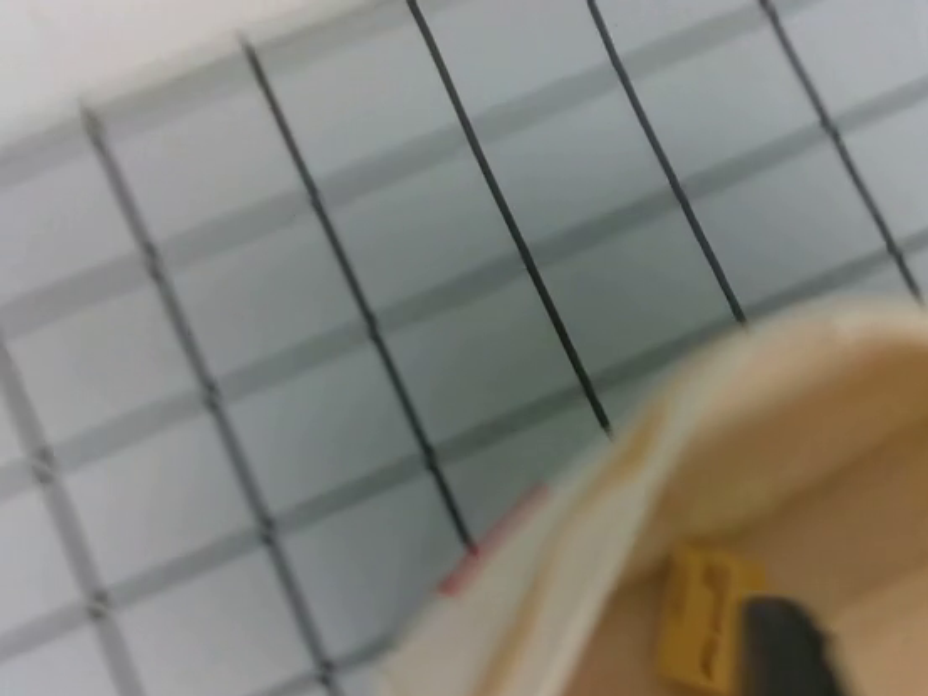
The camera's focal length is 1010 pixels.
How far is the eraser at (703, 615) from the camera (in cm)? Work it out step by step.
Real size ≈ 3.8 cm
Edges: (681, 686), (723, 552)
Apparent size = sqrt((723 - 681)^2 + (686 - 552)^2) = 140 px
Distance from the camera = focal length * real size / apparent size = 1010 * 3.8 / 140 = 27.4 cm
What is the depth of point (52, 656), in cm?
28.5
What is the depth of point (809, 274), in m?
0.309
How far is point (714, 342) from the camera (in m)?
0.304
